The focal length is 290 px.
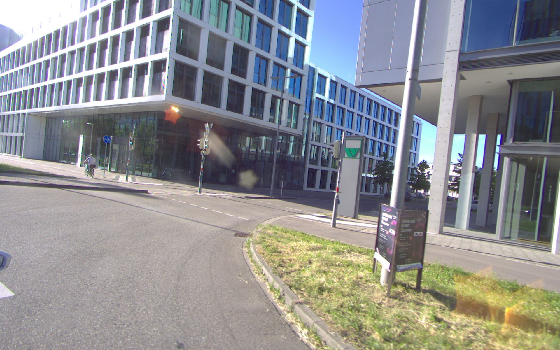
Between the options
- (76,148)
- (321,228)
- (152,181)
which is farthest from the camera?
(76,148)

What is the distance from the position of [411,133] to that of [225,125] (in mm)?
29676

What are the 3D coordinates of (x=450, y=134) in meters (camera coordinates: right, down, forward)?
(7.14, -1.98, 12.17)

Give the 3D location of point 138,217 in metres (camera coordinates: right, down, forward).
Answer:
(-4.01, 0.94, 8.07)

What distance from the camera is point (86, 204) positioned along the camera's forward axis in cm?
879

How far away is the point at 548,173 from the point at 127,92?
31.3m

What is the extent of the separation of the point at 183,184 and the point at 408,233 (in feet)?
83.0

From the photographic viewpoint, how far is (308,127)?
42.8 meters

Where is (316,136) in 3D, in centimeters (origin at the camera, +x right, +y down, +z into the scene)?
(528, -678, 4371)

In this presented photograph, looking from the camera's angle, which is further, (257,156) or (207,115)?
(257,156)

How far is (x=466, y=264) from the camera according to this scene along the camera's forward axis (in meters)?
7.46

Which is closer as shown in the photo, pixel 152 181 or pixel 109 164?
pixel 152 181

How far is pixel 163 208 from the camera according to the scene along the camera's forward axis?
10344mm

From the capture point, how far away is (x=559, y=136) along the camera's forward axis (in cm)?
1287

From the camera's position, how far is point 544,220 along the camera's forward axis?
13043 millimetres

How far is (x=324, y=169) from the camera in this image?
45.2 m

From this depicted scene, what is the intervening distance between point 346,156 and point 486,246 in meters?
6.97

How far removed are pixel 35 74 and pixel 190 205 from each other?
46121 mm

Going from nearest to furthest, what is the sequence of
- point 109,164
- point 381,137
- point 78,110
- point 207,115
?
point 207,115 → point 109,164 → point 78,110 → point 381,137

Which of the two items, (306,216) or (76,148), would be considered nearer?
(306,216)

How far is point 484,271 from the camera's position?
686 centimetres

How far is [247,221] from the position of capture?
10242 millimetres

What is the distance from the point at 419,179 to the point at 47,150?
6274cm
